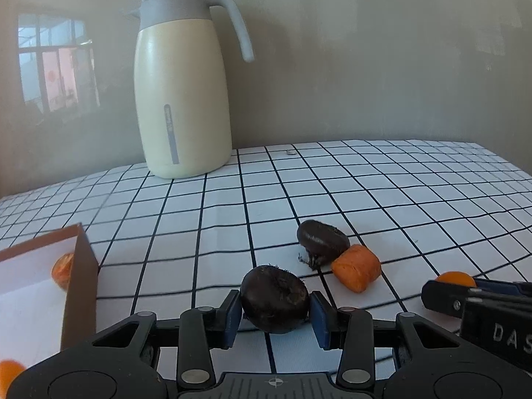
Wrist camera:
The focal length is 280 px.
Suppose a light puff of air blows the cream thermos jug slightly toward the camera's left. Do the cream thermos jug and the round dark brown fruit at 275,298 end up further apart or closer together?
further apart
A helper must lay a rope straight from the camera to one object. Which requires the shortest rope, the round dark brown fruit at 275,298 or the cream thermos jug?
the round dark brown fruit
If the round dark brown fruit at 275,298 and the cream thermos jug swapped places, which way would the cream thermos jug have to move across the image, left or right?
right
If someone denied that the round dark brown fruit at 275,298 is farther from the camera than the cream thermos jug, would they be wrong or right?
right
